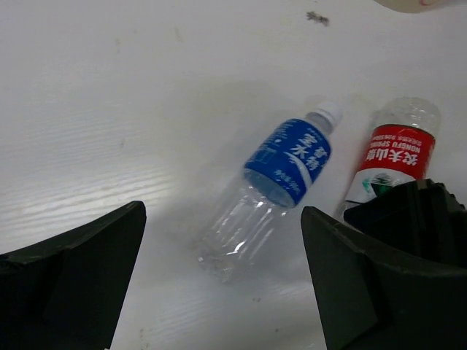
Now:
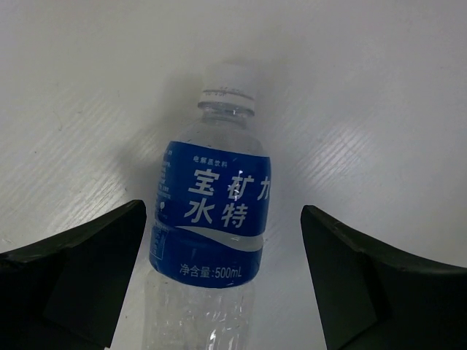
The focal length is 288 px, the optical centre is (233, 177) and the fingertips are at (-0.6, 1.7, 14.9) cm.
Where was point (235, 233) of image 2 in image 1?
[308, 171]
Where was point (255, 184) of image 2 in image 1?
[325, 157]
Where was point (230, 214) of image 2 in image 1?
[311, 161]
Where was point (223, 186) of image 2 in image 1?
[314, 145]
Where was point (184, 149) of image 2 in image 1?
[303, 123]
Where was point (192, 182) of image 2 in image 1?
[302, 137]
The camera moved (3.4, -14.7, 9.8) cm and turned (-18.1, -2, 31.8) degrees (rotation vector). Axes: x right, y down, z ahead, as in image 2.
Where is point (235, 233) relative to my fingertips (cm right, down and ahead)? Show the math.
In image 1: (308, 171)
Lens distortion: small
With the camera's turn undone = (308, 171) rotated by (18.1, 2, -31.8) degrees = (283, 34)
Disparity in y = 34 - 233 = -199 px
Pixels from centre = 34 - 177 = -143 px
Depth = (focal length · move down - pixels from centre · move ahead) / disparity = (288 · (-14.7) - (-143) · 9.8) / (-199) = (-4233.6 - (-1401.4)) / (-199) = -2832.2 / (-199) = 14.2 cm
Right of the camera = (x - centre x) · depth / focal length = (235 - 233) · 14.2 / 288 = 0.1 cm
Down from the camera = (y - centre y) · depth / focal length = (233 - 177) · 14.2 / 288 = 2.8 cm
From the fingertips = (right, down, depth) - fingertips = (0.1, 2.8, 14.2) - (-0.6, 1.7, 14.9) = (0.7, 1.1, -0.7) cm
Is that point where the fingertips would close? yes
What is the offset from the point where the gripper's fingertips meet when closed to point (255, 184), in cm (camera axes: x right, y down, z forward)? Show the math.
In image 1: (325, 157)
Lens distortion: small
With the camera's turn undone = (325, 157) rotated by (18.1, 2, -31.8) degrees = (292, 8)
Disparity in y = 8 - 184 = -176 px
Pixels from centre = 8 - 177 = -169 px
Depth = (focal length · move down - pixels from centre · move ahead) / disparity = (288 · (-14.7) - (-169) · 9.8) / (-176) = (-4233.6 - (-1656.2)) / (-176) = -2577.4 / (-176) = 14.6 cm
Right of the camera = (x - centre x) · depth / focal length = (255 - 233) · 14.6 / 288 = 1.1 cm
Down from the camera = (y - centre y) · depth / focal length = (184 - 177) · 14.6 / 288 = 0.4 cm
From the fingertips = (right, down, depth) - fingertips = (1.1, 0.4, 14.6) - (-0.6, 1.7, 14.9) = (1.7, -1.3, -0.3) cm
Is that point where the fingertips would close? maybe
